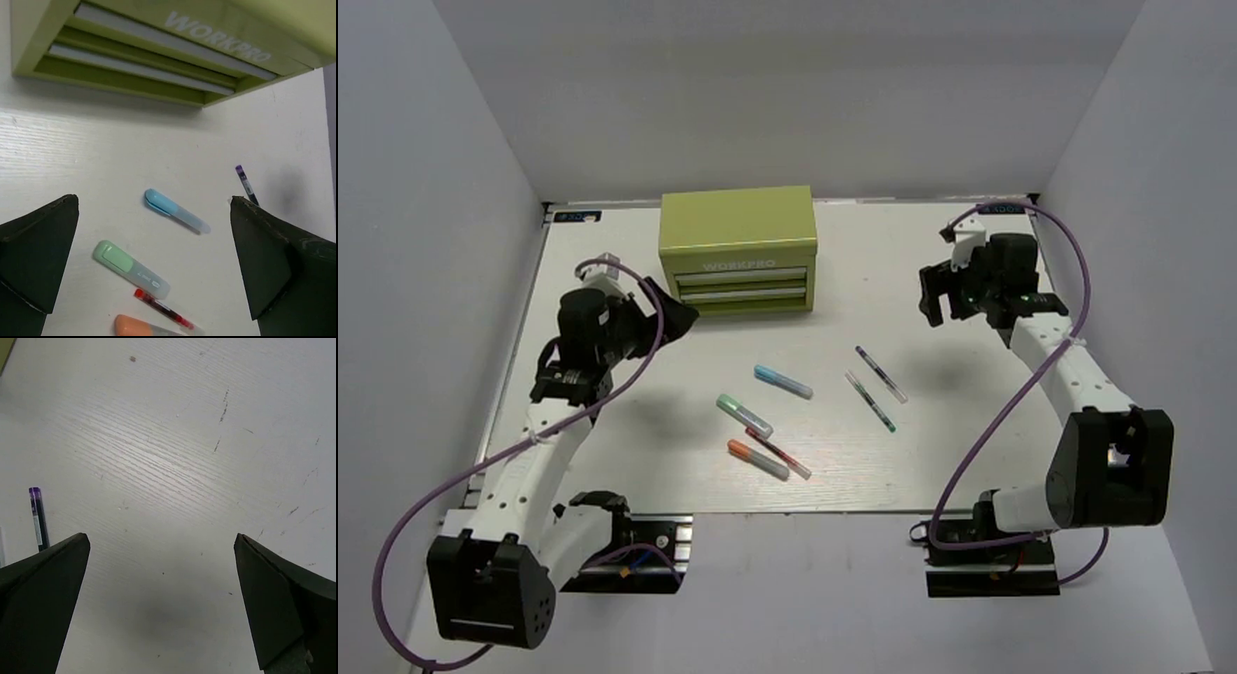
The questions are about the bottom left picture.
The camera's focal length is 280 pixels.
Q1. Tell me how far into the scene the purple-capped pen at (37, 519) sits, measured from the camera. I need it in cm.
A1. Around 27.9 centimeters.

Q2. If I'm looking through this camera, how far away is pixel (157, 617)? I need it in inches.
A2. Pixel (157, 617) sits about 11.1 inches away.

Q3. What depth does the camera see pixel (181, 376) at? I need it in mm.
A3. Roughly 291 millimeters.

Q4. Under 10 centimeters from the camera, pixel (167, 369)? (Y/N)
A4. N.

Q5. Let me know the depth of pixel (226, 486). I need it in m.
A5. Somewhere near 0.288 meters.

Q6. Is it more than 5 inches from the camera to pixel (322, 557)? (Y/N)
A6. Y.

